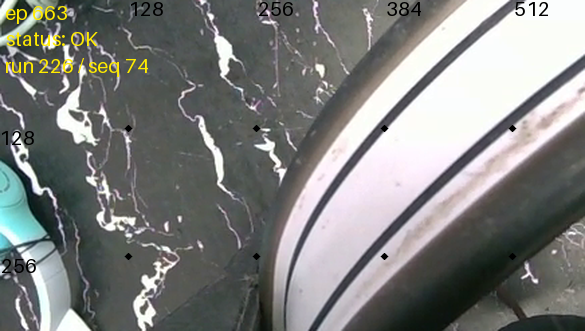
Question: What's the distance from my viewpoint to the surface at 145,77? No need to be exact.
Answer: 16 in.

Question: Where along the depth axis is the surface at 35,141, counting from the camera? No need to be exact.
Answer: 17 in.

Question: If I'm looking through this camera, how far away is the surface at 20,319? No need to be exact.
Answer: 18 in.

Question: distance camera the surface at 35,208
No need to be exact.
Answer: 17 in.

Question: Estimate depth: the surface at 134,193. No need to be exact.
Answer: 17 in.

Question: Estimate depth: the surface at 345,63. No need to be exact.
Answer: 15 in.

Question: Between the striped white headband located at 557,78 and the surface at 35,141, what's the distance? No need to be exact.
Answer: 17 in.

